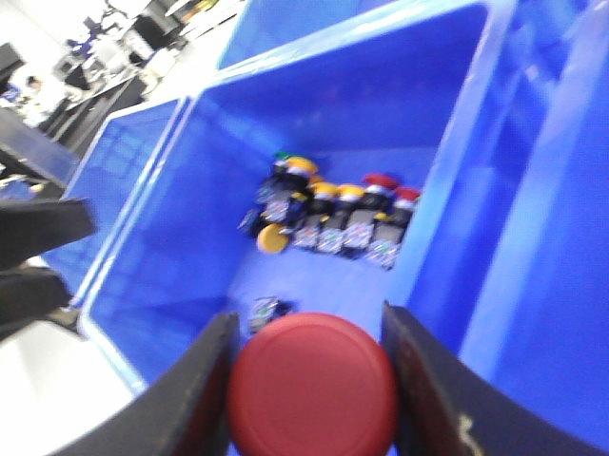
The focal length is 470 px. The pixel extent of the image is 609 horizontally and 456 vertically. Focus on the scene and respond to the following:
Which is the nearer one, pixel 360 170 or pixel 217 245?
pixel 360 170

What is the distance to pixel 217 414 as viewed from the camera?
0.299 ft

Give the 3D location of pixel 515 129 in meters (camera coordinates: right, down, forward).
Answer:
(0.119, -0.049, 0.263)

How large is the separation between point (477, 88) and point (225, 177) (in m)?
0.413

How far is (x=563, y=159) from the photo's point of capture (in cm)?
20.0

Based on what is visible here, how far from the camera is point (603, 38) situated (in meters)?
0.213

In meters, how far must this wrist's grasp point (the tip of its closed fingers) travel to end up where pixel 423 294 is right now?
0.125

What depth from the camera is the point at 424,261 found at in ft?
0.744

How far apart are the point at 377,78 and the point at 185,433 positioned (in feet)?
1.224

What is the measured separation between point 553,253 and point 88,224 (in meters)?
0.230

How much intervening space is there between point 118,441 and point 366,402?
4.9 cm

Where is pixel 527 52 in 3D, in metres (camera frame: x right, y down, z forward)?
(0.127, -0.093, 0.266)

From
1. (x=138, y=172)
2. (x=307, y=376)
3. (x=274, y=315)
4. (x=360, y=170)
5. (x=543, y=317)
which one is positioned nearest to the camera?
(x=307, y=376)

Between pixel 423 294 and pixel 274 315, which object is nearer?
pixel 423 294

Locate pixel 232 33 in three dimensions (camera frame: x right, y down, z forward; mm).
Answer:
(-89, -238, 609)

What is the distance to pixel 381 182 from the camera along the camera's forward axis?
0.469m

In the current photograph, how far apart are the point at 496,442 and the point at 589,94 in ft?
0.633

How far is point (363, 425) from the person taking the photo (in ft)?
0.308

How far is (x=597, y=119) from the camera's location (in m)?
0.205

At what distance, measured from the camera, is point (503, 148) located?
0.843 feet

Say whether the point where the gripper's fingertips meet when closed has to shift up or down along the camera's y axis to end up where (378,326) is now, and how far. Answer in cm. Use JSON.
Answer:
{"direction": "down", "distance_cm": 6.9}

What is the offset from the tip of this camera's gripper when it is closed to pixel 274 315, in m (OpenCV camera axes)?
(-0.032, 0.076, 0.394)

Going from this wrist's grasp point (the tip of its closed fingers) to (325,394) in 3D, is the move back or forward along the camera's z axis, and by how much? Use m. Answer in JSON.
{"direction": "back", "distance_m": 0.019}

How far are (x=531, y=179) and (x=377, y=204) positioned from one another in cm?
26.3

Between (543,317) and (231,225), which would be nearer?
(543,317)

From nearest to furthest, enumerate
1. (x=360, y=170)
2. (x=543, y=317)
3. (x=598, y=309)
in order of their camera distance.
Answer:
(x=543, y=317) < (x=598, y=309) < (x=360, y=170)

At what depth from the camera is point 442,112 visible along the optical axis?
40.6 cm
